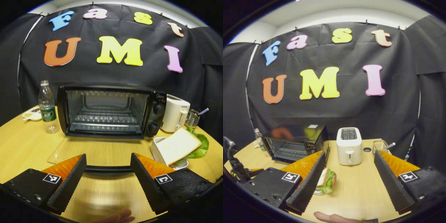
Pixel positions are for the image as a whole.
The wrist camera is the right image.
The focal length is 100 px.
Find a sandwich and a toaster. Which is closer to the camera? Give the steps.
Sandwich: at (326, 180), depth ≈ 23.9 cm
Toaster: at (348, 146), depth ≈ 43.9 cm
Compare the depths: 23.9 < 43.9
Closer to the camera: sandwich
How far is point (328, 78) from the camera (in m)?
0.765
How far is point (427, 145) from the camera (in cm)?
58.5
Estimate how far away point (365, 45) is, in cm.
67.5
